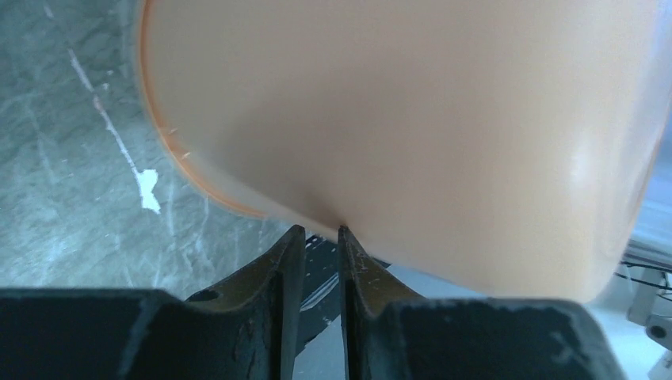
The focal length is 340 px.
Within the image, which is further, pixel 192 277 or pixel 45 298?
pixel 192 277

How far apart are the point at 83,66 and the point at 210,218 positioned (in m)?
0.134

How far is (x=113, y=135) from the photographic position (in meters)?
0.222

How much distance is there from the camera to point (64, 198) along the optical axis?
8.27 inches

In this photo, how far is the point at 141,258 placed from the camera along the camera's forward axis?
0.819 ft

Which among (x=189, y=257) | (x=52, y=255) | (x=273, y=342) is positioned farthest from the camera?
(x=189, y=257)

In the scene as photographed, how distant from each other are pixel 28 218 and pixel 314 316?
0.274 m

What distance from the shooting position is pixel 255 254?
0.320 meters

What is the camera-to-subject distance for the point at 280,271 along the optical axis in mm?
93

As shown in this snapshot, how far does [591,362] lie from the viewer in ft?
0.100

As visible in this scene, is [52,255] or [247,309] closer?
[247,309]

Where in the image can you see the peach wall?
[412,111]

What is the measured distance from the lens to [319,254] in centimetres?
37.7

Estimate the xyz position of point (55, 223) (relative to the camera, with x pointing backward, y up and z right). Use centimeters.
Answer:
(-21.0, -2.0, -17.3)

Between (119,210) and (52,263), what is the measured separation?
0.048 metres

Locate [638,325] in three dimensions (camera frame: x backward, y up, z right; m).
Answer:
(-0.715, -0.282, 0.640)

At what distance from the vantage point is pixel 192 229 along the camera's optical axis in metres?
0.272

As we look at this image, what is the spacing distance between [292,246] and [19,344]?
0.087 meters
